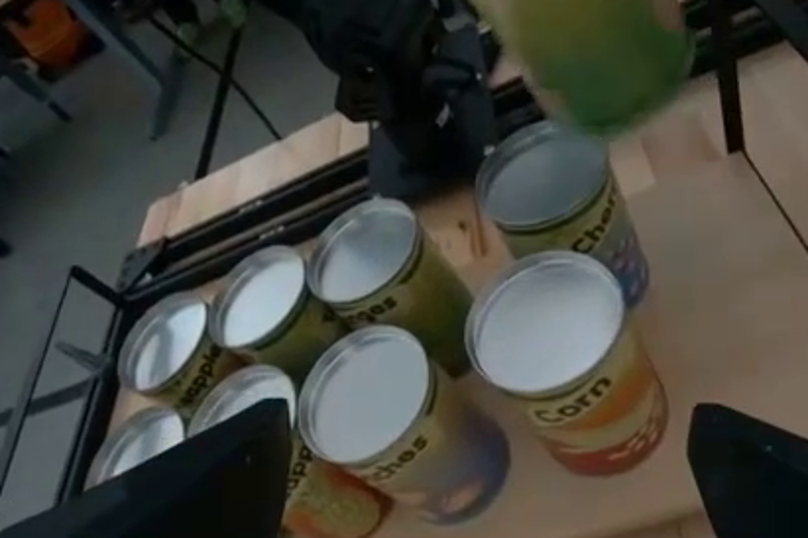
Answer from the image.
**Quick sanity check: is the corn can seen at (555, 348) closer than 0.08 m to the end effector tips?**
No

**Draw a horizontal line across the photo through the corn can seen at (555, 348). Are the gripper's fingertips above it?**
No

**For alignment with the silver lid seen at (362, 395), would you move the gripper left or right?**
Left

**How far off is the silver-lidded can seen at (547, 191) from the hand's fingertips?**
~21.6 cm

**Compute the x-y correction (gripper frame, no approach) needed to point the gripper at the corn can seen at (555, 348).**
Right: 3.2 cm and down: 4.0 cm

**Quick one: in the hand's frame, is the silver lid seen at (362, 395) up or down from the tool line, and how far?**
Down: 7.1 cm

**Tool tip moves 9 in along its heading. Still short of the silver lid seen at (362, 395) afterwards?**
No

